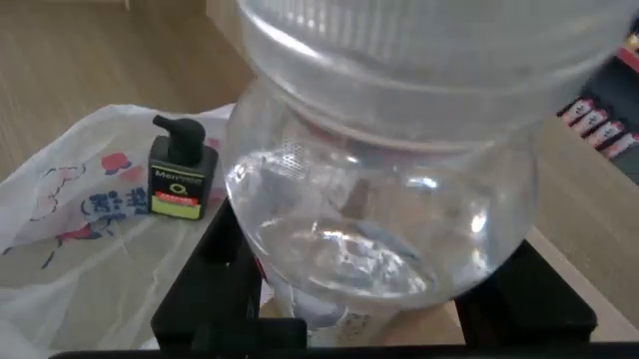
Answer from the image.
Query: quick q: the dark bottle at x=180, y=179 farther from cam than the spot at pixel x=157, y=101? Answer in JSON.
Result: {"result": false}
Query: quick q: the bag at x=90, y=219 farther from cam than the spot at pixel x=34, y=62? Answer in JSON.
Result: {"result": false}
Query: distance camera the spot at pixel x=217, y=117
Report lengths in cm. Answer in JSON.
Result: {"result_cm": 33.5}
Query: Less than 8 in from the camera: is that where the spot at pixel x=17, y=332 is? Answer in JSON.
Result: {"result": false}
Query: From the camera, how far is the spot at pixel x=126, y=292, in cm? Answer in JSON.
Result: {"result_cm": 31.6}
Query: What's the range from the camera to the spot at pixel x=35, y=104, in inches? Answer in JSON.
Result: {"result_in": 15.7}
